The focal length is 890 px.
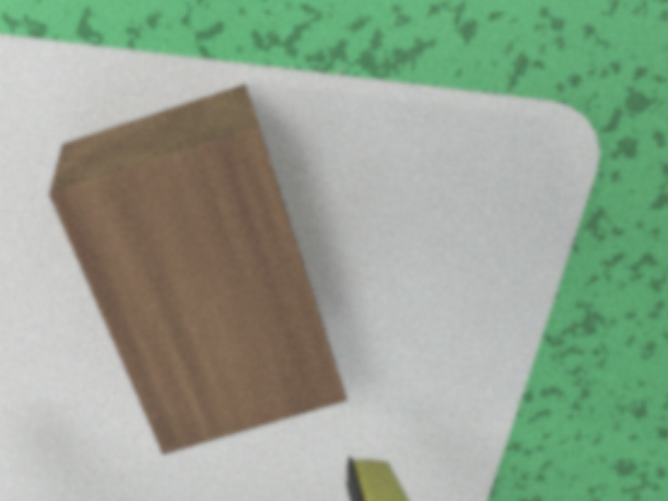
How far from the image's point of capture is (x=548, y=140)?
0.626ft

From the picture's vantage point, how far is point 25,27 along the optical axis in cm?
16.0

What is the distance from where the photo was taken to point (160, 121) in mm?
166

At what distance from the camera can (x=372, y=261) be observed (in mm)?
197

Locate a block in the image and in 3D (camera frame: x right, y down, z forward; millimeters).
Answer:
(196, 270), at (-25, 4, 161)

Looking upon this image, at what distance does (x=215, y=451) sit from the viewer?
0.700 ft

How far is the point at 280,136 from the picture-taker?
17.9 cm
